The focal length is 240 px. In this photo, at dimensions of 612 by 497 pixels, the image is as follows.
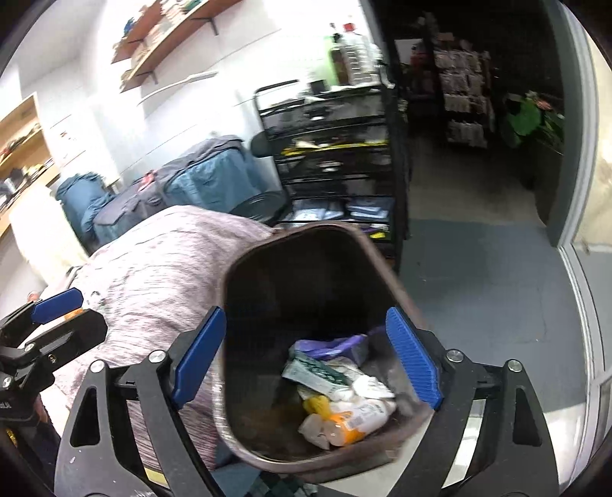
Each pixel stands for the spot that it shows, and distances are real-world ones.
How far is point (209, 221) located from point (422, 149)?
2.549 m

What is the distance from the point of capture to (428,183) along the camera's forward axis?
1.652 metres

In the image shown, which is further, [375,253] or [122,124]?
[122,124]

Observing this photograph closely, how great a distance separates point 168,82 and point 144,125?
0.581 metres

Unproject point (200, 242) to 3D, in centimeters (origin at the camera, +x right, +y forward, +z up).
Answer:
(-16.2, 33.2, 0.7)

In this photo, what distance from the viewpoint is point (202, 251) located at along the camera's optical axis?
1.055 feet

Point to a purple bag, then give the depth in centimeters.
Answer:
(337, 344), 44.0 centimeters

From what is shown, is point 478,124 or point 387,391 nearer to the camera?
point 387,391

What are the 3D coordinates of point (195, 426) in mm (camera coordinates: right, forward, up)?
(-111, 163, -178)

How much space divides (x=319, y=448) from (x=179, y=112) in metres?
1.822

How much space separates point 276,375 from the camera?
382mm

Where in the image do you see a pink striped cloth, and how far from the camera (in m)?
(161,268), 0.276 m

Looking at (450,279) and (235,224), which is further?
(450,279)

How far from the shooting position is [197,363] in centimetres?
7.9

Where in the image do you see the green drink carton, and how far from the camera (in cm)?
(316, 373), 37.4 cm

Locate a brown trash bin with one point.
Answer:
[245,264]

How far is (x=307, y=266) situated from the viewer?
1.235 feet

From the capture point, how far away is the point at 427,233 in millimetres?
1227

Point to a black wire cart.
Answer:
(337,168)

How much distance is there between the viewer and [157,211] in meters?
0.812

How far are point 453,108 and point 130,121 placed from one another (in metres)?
3.198

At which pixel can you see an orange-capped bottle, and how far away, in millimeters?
(356, 419), 289 millimeters

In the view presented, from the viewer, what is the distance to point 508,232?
102.3cm
